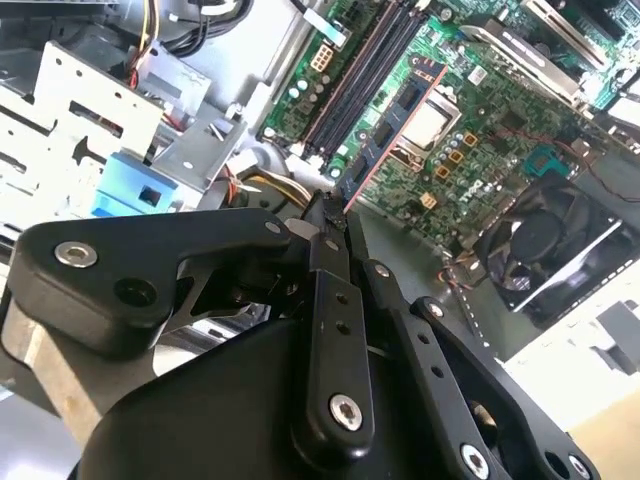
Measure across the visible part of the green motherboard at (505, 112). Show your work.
Physical size ≈ 18.0 cm
Edge pixels: (415, 35), (575, 172)
Size in pixels = √((575 − 415)² + (172 − 35)²) = 211 px
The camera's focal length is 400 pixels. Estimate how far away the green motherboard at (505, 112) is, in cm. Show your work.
Distance = focal length × physical size ÷ size in pixels = 400 × 18.0 ÷ 211 = 34.1 cm
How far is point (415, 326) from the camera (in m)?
0.094
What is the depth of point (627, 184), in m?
0.284
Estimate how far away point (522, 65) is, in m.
0.264
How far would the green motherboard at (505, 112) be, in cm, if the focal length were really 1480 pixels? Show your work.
Distance = focal length × physical size ÷ size in pixels = 1480 × 18.0 ÷ 211 = 126.3 cm
